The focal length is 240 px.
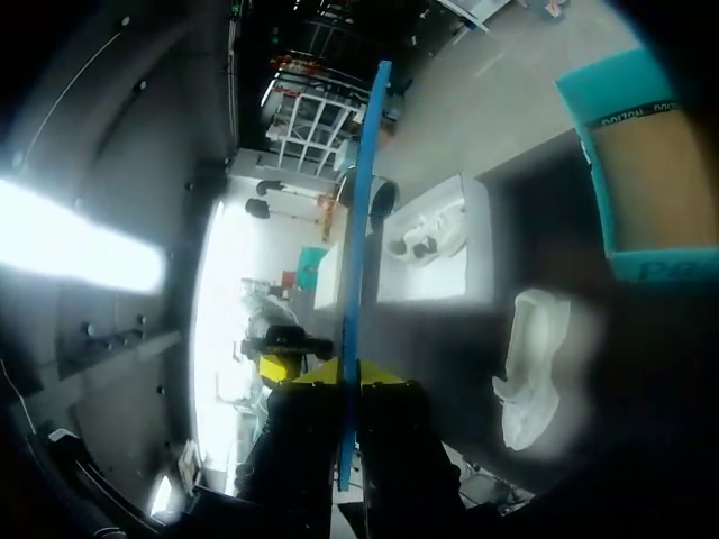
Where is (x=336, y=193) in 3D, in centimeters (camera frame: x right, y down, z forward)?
(-33.2, -162.0, 480.2)

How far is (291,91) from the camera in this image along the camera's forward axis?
237.3 centimetres

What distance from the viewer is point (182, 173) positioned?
322.7cm

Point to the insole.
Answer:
(360, 258)

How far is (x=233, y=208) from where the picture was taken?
420.6 cm

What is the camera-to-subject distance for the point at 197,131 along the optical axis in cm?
290.4

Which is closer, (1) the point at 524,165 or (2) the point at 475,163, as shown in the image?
(1) the point at 524,165

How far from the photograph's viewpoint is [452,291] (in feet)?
1.896

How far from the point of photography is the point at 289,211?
4.504 metres

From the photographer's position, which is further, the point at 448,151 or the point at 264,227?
the point at 264,227

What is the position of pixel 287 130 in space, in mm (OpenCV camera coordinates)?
(-1097, -2355, 3389)

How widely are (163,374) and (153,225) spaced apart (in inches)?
118.29

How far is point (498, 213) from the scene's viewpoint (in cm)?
46.2

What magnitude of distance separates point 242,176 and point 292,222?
4.977 feet

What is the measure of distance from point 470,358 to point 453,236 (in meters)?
0.297

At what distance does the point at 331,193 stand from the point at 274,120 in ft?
6.463

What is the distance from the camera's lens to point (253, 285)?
1.592 meters

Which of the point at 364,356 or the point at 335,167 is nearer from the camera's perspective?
the point at 364,356
